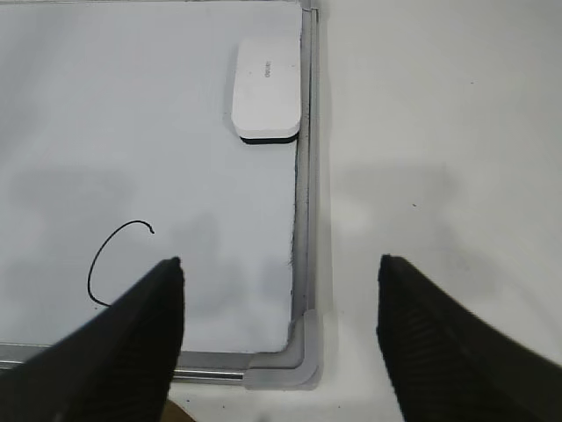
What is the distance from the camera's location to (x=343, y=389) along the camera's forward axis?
0.286m

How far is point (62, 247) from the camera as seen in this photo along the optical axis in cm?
33.8

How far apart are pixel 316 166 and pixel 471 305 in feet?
0.547

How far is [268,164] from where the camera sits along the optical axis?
0.378 m

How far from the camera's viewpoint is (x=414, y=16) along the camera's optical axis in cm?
50.9

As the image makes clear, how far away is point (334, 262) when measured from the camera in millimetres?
334

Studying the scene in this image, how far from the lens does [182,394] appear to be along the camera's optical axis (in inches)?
11.23

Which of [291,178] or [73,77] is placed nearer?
[291,178]

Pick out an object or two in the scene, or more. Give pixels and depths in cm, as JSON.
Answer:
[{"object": "blackboard", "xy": [132, 114], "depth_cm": 42.0}]

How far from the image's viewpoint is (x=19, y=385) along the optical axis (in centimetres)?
6.5

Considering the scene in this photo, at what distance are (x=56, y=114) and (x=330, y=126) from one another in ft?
0.877

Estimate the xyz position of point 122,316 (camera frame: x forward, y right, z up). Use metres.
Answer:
(0.087, -0.032, -0.024)

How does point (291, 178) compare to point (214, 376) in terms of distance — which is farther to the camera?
point (291, 178)

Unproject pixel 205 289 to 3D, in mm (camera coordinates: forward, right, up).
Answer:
(314, -57, -69)

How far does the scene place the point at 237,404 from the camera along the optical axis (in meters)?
0.283

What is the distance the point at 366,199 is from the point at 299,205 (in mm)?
59
